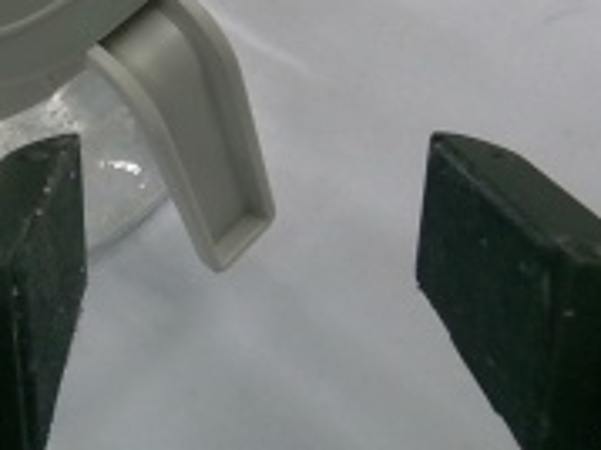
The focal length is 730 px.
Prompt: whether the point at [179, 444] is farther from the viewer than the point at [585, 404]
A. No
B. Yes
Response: B

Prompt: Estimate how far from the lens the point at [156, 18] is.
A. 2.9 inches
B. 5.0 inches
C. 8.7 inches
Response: B

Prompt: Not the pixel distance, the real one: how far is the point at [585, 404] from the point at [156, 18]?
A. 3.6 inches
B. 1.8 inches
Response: A

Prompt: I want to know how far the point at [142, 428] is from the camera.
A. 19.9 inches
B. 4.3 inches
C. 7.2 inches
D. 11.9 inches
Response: C

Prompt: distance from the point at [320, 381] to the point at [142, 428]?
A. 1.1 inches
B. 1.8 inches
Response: B

